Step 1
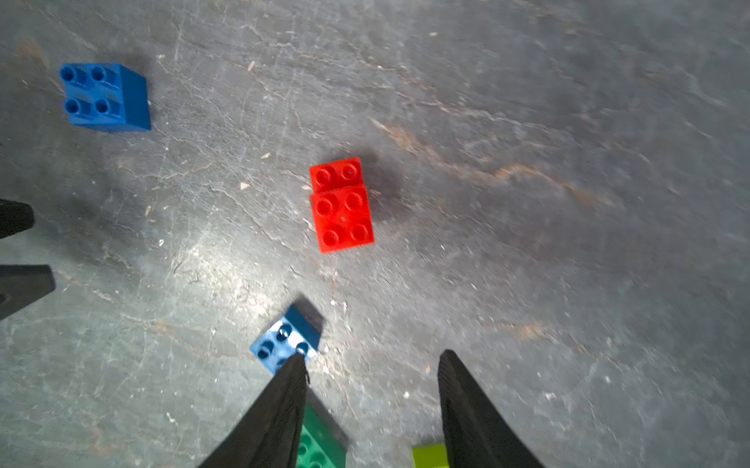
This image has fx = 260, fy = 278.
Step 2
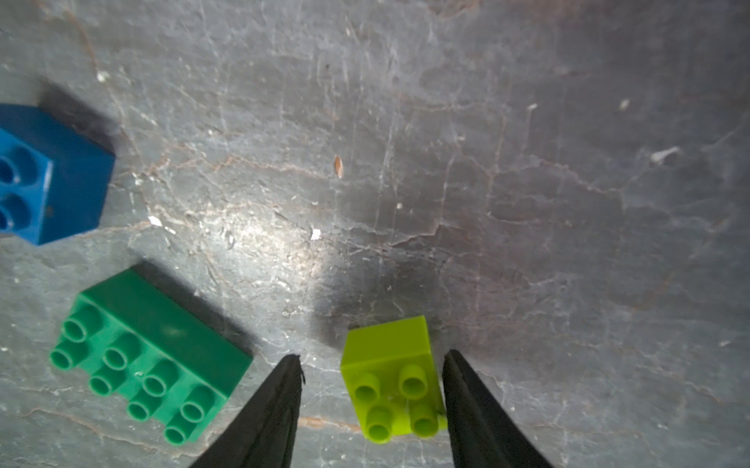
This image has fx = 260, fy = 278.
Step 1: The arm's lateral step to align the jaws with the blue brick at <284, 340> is 6 cm to the left.
